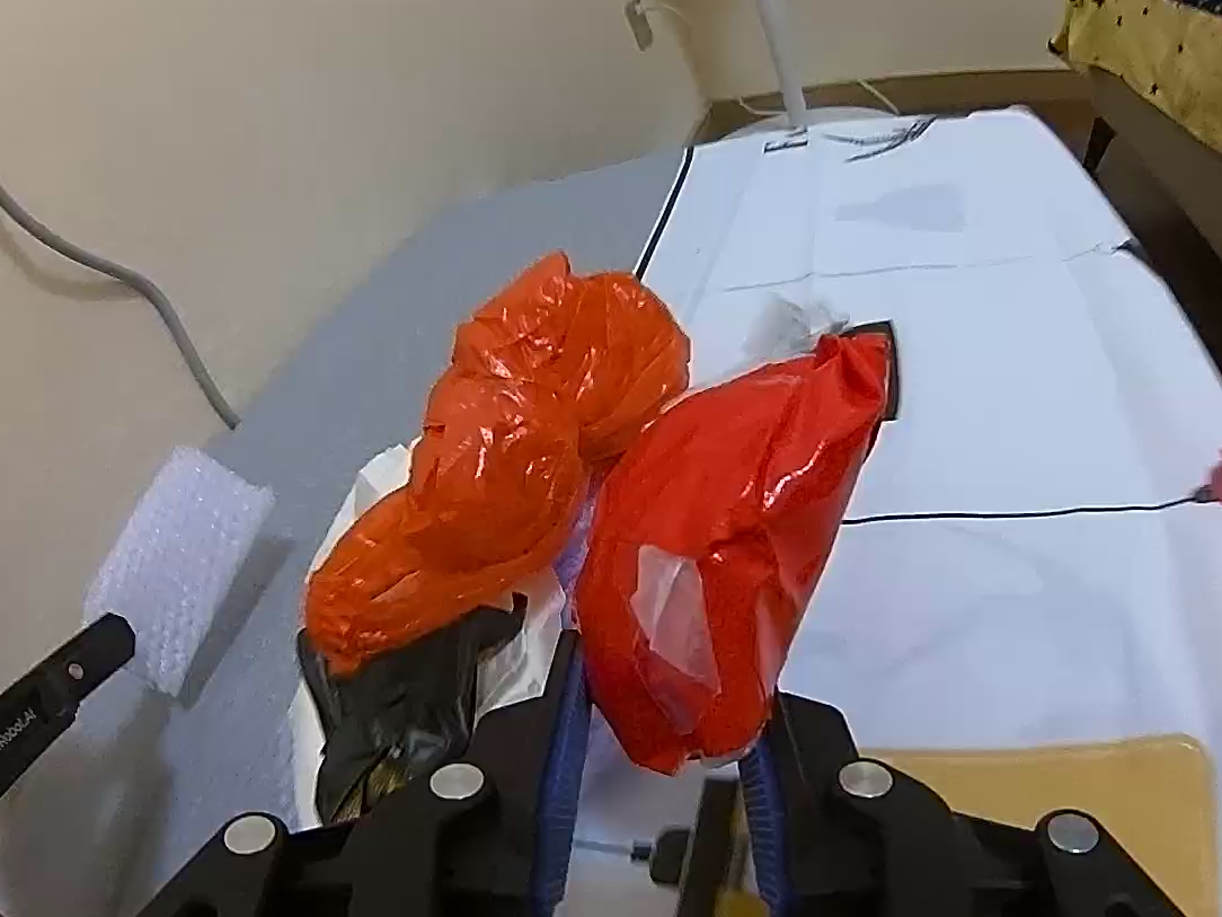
Q: If a person carried the red bag at pixel (717, 514) to the orange plastic bag at pixel (560, 367), would they be moving it farther from the camera or closer to the camera?
A) farther
B) closer
A: A) farther
Q: From this view, does the orange plastic bag at pixel (560, 367) appear wider than 11 cm?
A) No
B) Yes
A: A) No
Q: Moving the red bag at pixel (717, 514) toward the orange plastic bag at pixel (560, 367): up or down, as seen in the picture?
A) down
B) up
A: B) up
